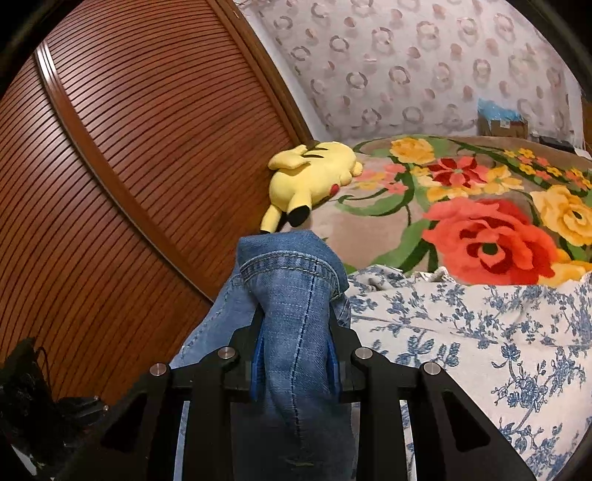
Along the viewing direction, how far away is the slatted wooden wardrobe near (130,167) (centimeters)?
43 centimeters

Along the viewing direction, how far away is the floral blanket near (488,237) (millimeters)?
402 millimeters

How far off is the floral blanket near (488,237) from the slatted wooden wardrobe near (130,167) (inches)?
35 inches

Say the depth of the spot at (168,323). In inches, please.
23 inches

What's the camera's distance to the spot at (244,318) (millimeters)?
105 millimeters

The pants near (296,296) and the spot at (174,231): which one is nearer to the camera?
The pants near (296,296)

